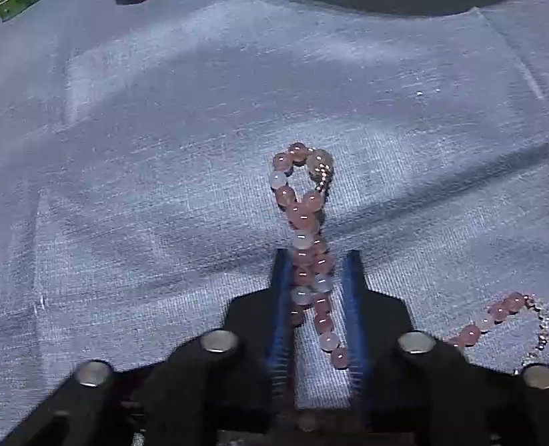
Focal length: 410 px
- pixel <350, 387> or pixel <213, 215> nearer to camera
- Pixel <350, 387>.
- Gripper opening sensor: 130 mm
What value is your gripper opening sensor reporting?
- 130 mm
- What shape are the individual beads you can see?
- Round, like small balls
- Looking at this photo, is the blue cloth at <195, 101> farther from the camera than pixel <444, 265>?
- Yes.
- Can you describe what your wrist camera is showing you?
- I see a greyish-blue cloth with strings of pink and pale beads lying on it. One string is near the middle, by my dark gripper fingers, and more beads are at the lower right. A dark object is partly visible at the top edge.
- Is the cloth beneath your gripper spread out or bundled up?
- The cloth is spread out, with a few creases in it.
